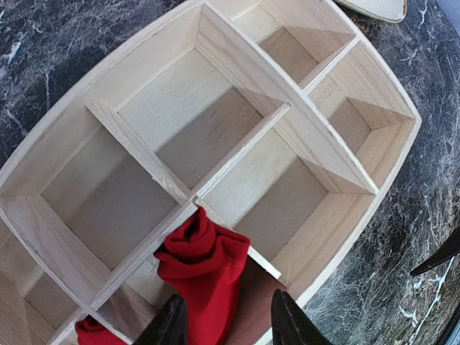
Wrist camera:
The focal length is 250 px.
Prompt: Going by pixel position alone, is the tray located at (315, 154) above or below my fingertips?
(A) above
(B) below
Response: (A)

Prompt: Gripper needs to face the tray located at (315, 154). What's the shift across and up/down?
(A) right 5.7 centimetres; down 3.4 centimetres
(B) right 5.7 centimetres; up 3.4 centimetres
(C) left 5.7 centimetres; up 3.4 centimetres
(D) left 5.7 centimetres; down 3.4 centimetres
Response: (B)

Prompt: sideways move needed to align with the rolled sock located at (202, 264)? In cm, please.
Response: left 1.3 centimetres

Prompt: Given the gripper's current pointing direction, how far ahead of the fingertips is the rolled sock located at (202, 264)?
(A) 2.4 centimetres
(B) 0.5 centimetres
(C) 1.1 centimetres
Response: (A)

